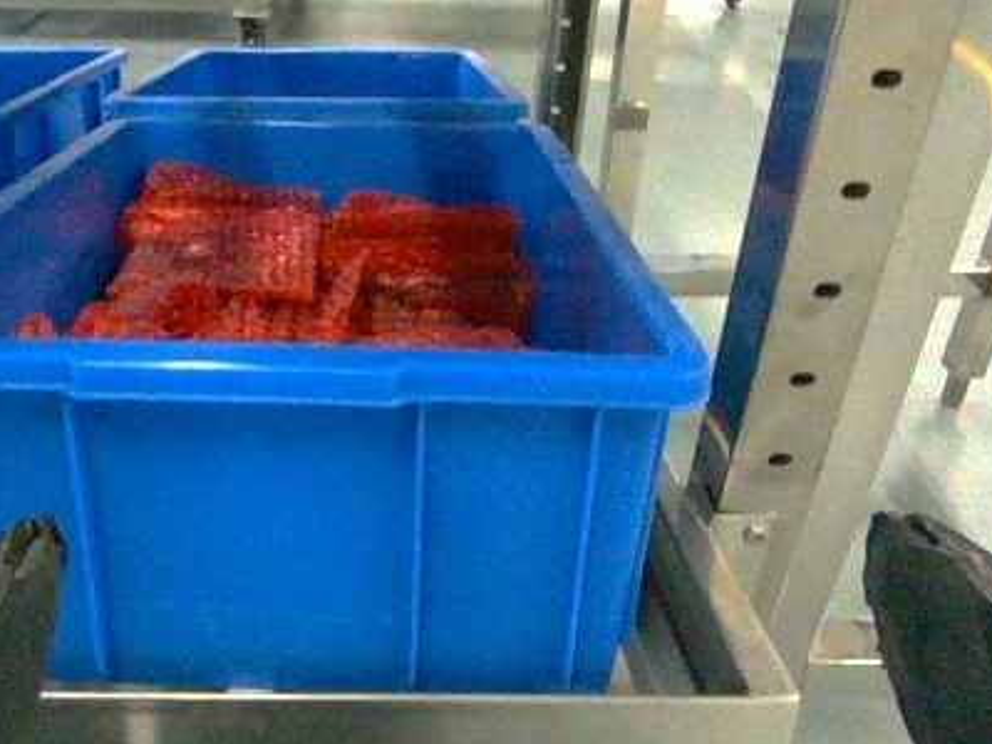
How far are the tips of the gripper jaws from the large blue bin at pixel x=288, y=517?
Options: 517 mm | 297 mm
297 mm
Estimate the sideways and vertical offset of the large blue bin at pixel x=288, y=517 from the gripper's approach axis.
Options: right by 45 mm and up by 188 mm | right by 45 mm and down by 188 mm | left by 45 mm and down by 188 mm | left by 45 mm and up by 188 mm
left by 45 mm and down by 188 mm
